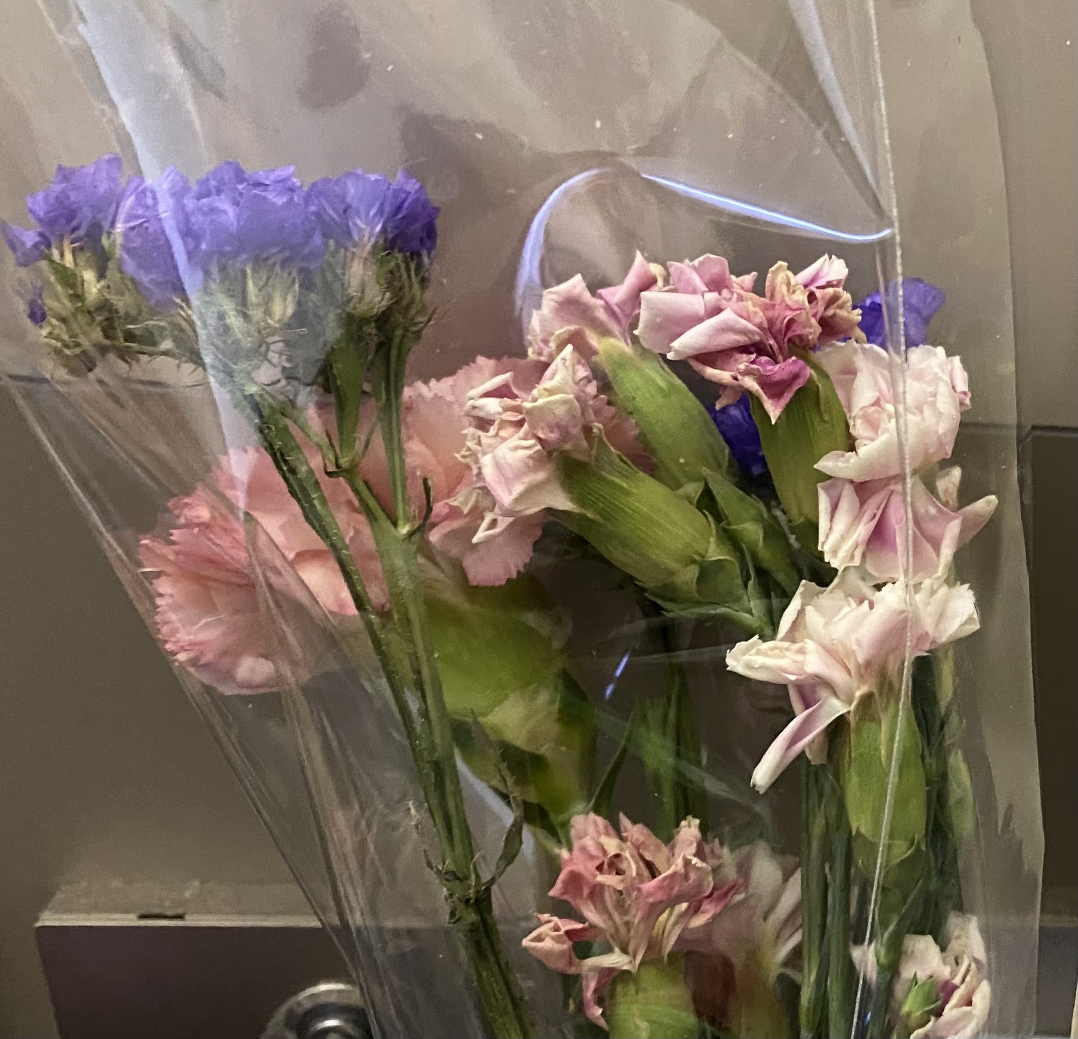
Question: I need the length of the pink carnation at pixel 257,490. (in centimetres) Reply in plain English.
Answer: It's about 7.0 cm long.

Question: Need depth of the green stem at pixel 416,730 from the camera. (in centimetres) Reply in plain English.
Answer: Its depth is about 24.6 cm.

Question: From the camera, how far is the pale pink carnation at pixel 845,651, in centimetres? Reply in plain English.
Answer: That's 22.9 cm.

